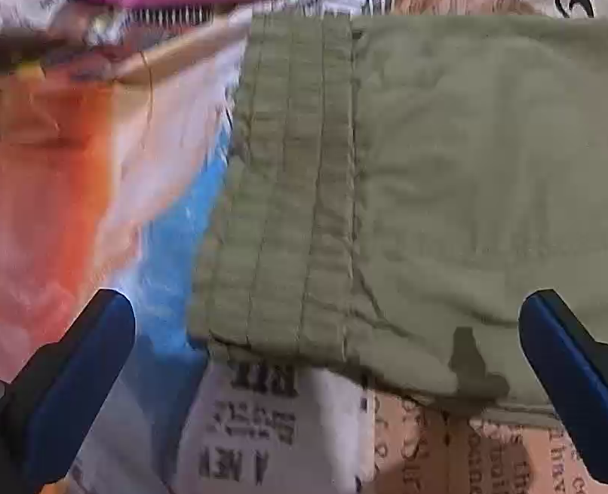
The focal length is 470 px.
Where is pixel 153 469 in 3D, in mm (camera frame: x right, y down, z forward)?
(-53, 81, 145)

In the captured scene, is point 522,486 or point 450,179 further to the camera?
point 450,179

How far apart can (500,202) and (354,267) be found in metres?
0.061

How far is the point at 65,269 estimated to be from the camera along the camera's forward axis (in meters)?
0.210

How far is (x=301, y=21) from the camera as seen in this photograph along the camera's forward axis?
203mm

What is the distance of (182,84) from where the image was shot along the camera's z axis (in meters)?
0.260

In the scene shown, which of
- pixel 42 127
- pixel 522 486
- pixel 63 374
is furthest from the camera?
pixel 42 127

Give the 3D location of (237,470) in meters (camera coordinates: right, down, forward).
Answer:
(-0.022, 0.074, 0.139)

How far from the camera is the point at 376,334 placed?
145 mm

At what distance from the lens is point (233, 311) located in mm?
146

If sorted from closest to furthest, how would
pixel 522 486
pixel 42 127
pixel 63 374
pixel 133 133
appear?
pixel 63 374 → pixel 522 486 → pixel 42 127 → pixel 133 133

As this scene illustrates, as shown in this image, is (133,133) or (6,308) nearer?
(6,308)

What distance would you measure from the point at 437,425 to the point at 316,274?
0.067 metres

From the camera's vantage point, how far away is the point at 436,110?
0.182m

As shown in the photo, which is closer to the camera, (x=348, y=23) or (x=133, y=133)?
(x=348, y=23)

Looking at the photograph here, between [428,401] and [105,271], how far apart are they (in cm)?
14.0

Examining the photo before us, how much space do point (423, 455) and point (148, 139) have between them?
0.216 m

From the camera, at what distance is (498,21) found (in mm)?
248

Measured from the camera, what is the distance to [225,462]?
14.1 cm

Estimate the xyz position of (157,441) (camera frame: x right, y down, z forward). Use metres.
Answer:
(-0.051, 0.070, 0.148)

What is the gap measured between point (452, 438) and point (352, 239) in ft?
0.255

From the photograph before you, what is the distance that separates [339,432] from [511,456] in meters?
0.060

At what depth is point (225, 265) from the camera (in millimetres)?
150
